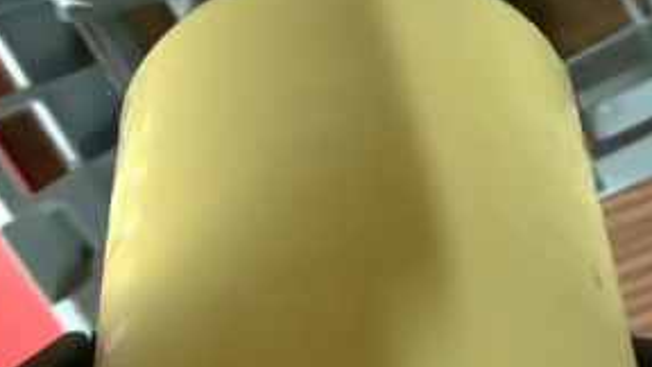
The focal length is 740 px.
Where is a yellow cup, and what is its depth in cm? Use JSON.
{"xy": [363, 218], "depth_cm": 7.3}
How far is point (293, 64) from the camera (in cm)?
8.4
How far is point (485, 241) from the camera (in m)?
0.07
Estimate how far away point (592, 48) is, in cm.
25.2
